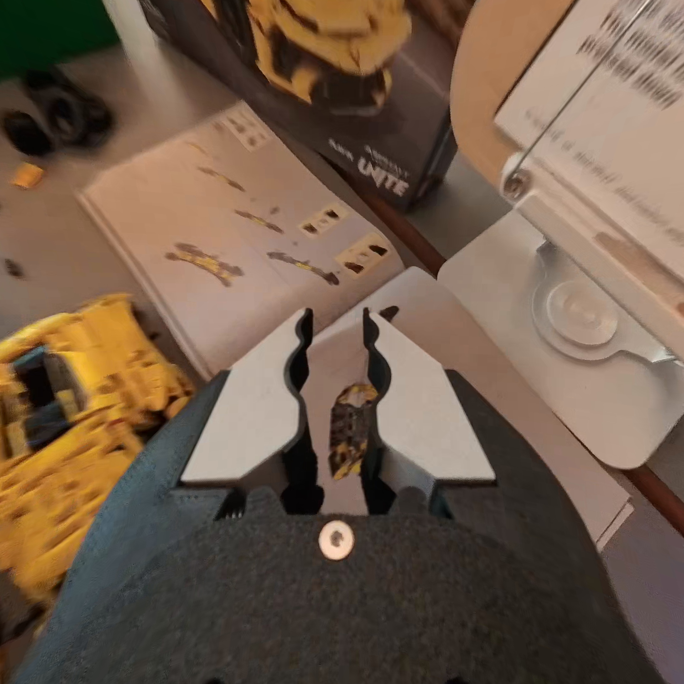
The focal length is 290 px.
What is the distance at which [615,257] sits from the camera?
119mm

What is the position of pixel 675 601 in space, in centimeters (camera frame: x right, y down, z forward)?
(24.0, 18.7, 20.7)

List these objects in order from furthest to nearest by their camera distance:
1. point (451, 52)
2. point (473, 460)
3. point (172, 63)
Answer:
1. point (172, 63)
2. point (451, 52)
3. point (473, 460)

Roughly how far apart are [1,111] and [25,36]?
78mm

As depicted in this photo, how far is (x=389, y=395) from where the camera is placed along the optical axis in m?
0.084

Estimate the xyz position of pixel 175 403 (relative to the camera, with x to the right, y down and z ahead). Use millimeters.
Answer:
(-109, 40, 188)

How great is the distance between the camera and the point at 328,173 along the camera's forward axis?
29.7 cm

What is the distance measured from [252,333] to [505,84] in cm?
21.2

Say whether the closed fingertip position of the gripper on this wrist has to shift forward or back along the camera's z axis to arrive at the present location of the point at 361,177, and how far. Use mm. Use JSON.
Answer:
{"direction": "forward", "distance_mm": 134}

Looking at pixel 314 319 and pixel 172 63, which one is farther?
pixel 172 63

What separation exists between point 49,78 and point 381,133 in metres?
0.347

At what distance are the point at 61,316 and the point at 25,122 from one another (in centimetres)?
22.3

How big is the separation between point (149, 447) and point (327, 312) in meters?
0.181

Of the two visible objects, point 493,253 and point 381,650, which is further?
point 493,253

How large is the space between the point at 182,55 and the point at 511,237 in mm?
425

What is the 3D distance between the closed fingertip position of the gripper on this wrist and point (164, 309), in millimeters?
174

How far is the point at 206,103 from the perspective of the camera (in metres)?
0.317

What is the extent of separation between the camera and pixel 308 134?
291 millimetres

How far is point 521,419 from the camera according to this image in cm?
23.0

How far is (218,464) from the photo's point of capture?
0.066m

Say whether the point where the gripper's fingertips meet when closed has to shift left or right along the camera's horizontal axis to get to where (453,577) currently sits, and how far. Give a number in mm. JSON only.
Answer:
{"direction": "right", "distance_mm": 18}

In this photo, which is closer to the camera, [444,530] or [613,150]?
[444,530]

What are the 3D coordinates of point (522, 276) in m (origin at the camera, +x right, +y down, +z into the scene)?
(0.171, -0.061, 0.271)

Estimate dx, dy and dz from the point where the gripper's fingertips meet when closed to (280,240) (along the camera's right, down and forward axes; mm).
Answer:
(-56, -77, 110)

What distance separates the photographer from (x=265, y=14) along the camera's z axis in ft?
0.750

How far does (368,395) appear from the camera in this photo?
0.743ft

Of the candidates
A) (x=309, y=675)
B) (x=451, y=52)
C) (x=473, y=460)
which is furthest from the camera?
(x=451, y=52)
